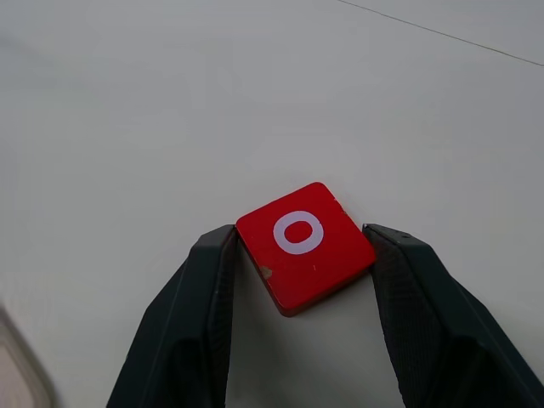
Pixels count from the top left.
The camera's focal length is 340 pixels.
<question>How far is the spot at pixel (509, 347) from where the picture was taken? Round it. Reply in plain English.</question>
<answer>From the lens, the spot at pixel (509, 347) is about 0.06m away.</answer>
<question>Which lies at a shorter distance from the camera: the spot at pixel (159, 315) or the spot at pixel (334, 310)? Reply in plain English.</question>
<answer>Of the spot at pixel (159, 315) and the spot at pixel (334, 310), the lower depth value goes to the spot at pixel (159, 315).</answer>
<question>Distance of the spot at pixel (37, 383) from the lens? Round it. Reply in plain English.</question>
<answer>The photo places the spot at pixel (37, 383) at a depth of 0.09m.</answer>
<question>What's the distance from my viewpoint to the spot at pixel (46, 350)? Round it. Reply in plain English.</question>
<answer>The range from the camera to the spot at pixel (46, 350) is 0.09m.</answer>
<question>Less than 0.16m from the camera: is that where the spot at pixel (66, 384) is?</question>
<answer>yes</answer>
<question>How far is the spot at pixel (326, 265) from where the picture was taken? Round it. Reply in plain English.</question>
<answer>The distance between the lens and the spot at pixel (326, 265) is 0.09m.</answer>
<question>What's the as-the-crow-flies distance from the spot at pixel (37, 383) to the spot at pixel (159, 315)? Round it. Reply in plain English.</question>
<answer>The spot at pixel (37, 383) and the spot at pixel (159, 315) sit about 0.06m from each other.</answer>
